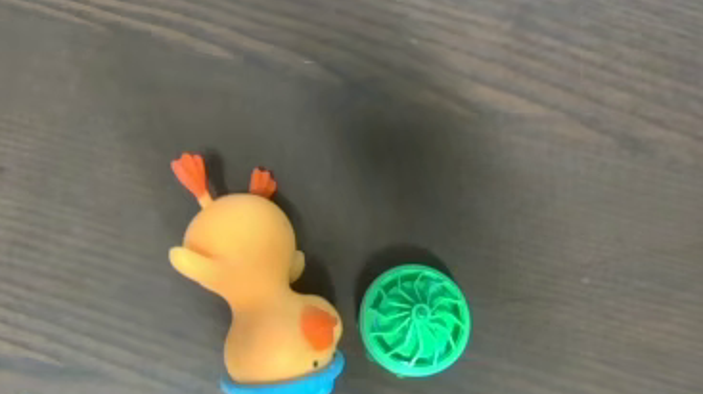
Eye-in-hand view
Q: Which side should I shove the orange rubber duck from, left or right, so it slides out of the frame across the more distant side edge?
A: Left.
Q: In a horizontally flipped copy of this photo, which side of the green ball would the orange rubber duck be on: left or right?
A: Right.
